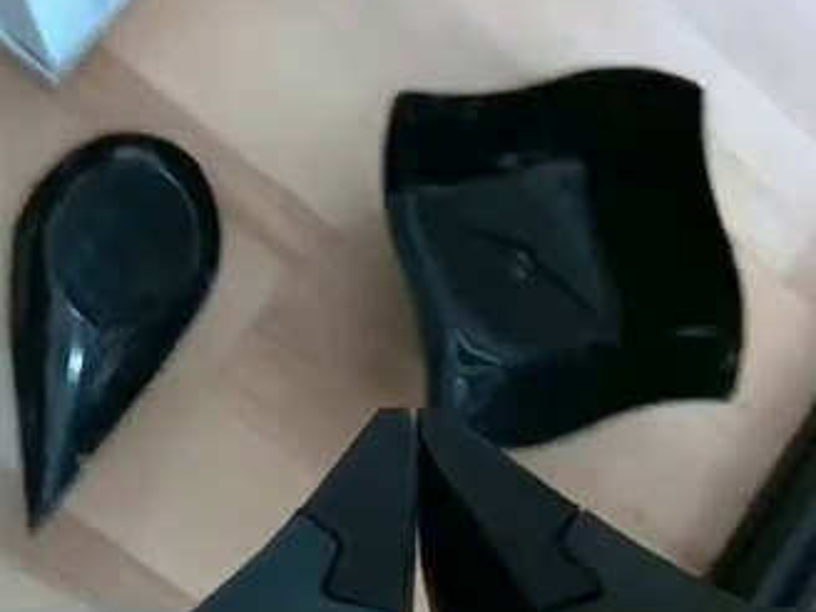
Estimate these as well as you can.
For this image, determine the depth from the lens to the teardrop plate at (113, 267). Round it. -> 19cm from the camera.
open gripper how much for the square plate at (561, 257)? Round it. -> 8cm wide.
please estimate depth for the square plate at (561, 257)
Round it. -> Approximately 22cm.
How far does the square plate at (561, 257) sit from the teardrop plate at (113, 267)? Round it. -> Around 12cm.
